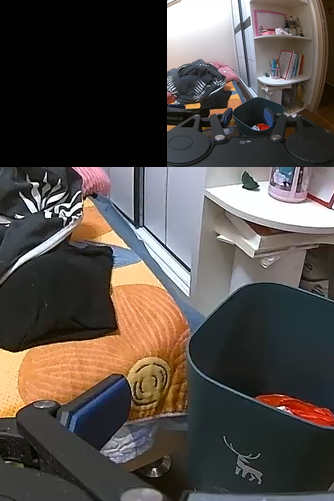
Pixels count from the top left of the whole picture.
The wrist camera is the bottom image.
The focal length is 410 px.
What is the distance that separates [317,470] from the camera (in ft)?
1.38

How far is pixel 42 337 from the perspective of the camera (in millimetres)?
537

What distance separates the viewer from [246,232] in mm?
878

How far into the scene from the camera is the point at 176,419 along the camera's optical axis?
595 mm

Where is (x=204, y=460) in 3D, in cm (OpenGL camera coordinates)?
(4.3, -16.5, -52.1)

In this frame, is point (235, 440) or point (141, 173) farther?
point (141, 173)

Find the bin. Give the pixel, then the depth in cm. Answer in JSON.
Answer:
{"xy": [290, 353], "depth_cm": 61.0}

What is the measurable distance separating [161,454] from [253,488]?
19.0 cm

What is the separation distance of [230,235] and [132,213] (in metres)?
0.61

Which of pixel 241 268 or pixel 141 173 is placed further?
pixel 141 173

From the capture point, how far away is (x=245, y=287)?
551mm

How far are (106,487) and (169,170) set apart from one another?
3.949ft

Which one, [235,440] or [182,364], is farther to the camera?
[182,364]

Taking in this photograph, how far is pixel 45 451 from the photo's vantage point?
0.276 ft

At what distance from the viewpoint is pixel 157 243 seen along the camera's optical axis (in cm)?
137.8

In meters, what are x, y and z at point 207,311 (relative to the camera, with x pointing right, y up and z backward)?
(0.113, 0.062, -1.152)

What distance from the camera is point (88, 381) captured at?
0.51 metres

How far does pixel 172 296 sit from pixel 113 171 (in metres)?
1.05
